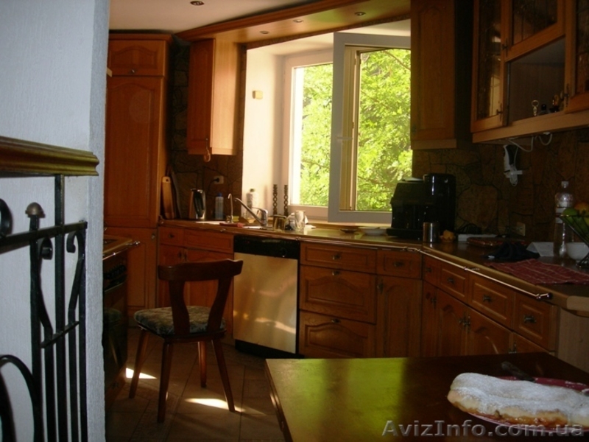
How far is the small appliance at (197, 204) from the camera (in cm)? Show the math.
Opposite edges: (198, 188), (197, 220)
Real size ≈ 26.4 cm
Apparent size = sqrt((198 - 197)^2 + (220 - 188)^2) = 32 px
Focal length ≈ 650 px
Depth = focal length * real size / apparent size = 650 * 26.4 / 32 = 536.2 cm
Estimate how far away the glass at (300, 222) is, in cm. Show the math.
Opposite edges: (300, 210), (300, 232)
Real size ≈ 15.0 cm
Apparent size = 232 - 210 = 22 px
Depth = focal length * real size / apparent size = 650 * 15.0 / 22 = 443.2 cm
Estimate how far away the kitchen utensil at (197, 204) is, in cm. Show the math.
Opposite edges: (198, 188), (197, 220)
Real size ≈ 26.4 cm
Apparent size = sqrt((198 - 197)^2 + (220 - 188)^2) = 32 px
Depth = focal length * real size / apparent size = 650 * 26.4 / 32 = 536.2 cm
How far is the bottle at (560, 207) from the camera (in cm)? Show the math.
Opposite edges: (564, 180), (562, 257)
Real size ≈ 35.8 cm
Apparent size = sqrt((564 - 562)^2 + (257 - 180)^2) = 77 px
Depth = focal length * real size / apparent size = 650 * 35.8 / 77 = 302.2 cm
